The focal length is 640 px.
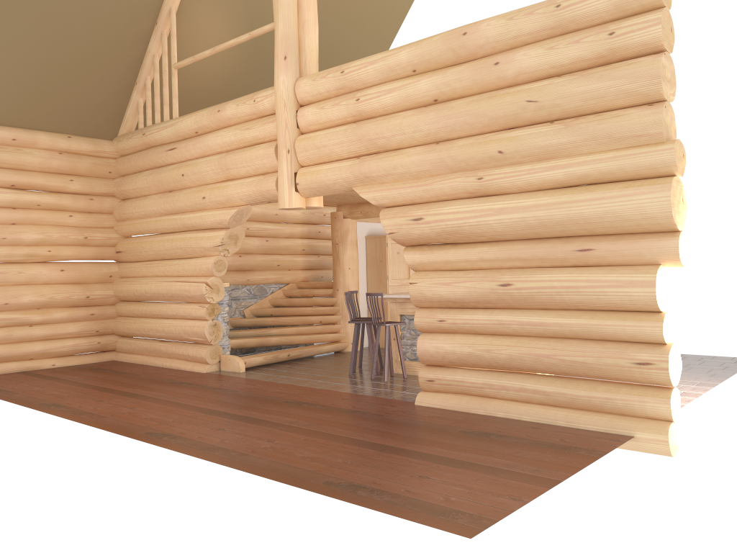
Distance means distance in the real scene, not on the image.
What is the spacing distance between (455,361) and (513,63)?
342 cm

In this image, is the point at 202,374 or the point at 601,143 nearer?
the point at 601,143

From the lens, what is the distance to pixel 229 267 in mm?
12673

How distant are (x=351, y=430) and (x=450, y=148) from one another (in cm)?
341

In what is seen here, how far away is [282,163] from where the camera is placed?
30.5 feet

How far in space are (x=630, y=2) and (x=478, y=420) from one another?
4.48 metres

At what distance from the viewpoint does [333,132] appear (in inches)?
344

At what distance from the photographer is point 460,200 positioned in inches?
295

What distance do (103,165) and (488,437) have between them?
9751 millimetres

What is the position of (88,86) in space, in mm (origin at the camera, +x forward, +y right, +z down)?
(11779, -5173, -3513)

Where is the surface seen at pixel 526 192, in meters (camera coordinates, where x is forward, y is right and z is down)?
(7.00, 1.73, -0.92)

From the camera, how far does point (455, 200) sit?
24.8 ft

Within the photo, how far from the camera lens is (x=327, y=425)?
269 inches

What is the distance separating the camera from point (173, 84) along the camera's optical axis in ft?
38.1

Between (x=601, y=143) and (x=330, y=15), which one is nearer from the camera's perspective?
(x=601, y=143)

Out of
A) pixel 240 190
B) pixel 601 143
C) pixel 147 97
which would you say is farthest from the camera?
pixel 147 97

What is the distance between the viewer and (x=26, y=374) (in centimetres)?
1111

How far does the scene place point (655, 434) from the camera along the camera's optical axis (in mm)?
5964

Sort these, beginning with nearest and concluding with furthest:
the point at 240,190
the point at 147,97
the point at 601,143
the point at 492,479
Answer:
the point at 492,479
the point at 601,143
the point at 240,190
the point at 147,97

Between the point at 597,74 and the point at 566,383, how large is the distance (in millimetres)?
3150

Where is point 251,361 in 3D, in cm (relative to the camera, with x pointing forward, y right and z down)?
(1100, -202, 147)

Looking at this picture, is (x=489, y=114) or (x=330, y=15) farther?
(x=330, y=15)

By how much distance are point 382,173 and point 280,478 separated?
4.35m
